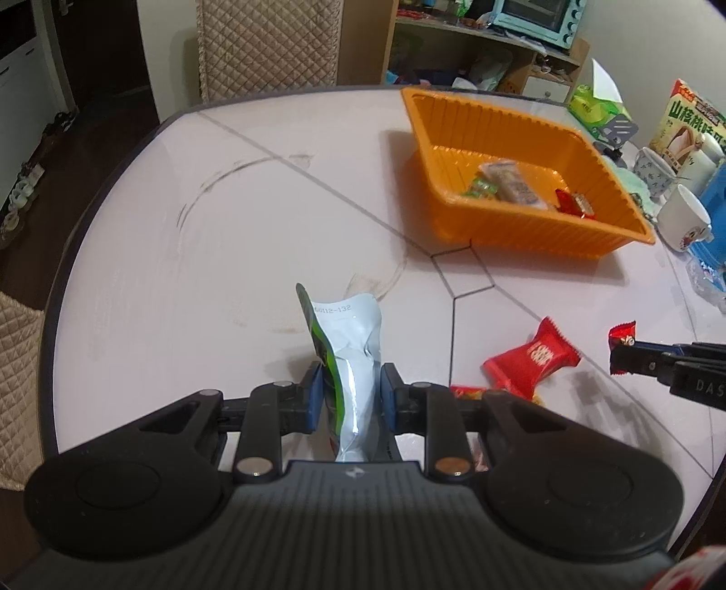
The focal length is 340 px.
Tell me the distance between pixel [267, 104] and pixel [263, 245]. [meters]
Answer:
0.278 m
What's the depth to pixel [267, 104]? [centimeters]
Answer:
43.0 cm
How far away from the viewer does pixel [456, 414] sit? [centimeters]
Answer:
8.4 cm
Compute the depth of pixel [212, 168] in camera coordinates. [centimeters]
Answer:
33.7 cm
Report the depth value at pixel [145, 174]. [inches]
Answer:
12.9 in
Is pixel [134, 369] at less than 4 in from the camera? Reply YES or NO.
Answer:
NO
